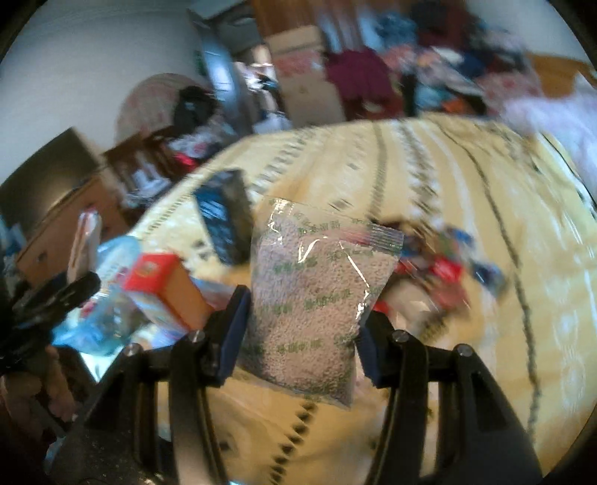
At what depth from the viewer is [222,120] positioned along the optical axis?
2019mm

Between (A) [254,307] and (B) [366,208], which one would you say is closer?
(A) [254,307]

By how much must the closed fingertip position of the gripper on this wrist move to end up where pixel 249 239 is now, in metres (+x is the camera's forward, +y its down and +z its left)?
(0.353, -0.031, 0.097)

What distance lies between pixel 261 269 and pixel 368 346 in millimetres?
62

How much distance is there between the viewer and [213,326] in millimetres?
82

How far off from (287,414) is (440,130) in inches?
44.38

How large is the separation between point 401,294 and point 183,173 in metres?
1.929

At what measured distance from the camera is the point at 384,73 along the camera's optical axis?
3.730 feet

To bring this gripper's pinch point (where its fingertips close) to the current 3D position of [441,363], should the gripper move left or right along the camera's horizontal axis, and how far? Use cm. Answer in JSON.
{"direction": "right", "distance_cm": 5.1}

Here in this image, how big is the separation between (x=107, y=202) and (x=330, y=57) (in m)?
1.917

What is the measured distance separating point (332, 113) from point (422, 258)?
144.2 cm

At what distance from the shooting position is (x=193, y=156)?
181.9 centimetres

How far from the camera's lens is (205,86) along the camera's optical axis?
2.163 m

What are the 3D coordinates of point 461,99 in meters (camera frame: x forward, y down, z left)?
(0.914, -0.824, -1.002)

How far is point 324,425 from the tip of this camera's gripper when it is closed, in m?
0.209

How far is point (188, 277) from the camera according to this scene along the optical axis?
0.316 m

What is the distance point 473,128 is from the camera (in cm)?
66.0

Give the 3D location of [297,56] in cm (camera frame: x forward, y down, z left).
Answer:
(131.0, -132.9, -2.5)

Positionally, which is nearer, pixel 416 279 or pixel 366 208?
pixel 416 279

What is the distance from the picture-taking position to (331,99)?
138.7 centimetres

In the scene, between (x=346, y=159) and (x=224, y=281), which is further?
(x=346, y=159)

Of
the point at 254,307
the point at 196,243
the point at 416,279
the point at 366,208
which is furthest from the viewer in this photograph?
the point at 196,243

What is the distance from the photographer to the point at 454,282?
29.9 cm

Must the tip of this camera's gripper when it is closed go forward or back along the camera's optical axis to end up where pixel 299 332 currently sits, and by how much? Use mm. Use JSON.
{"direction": "back", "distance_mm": 33}

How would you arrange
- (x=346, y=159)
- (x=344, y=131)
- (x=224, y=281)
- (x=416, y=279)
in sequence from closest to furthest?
(x=416, y=279) < (x=224, y=281) < (x=346, y=159) < (x=344, y=131)

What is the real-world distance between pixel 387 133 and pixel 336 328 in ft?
3.350

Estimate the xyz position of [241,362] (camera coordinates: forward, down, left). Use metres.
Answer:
(0.094, 0.059, 0.025)
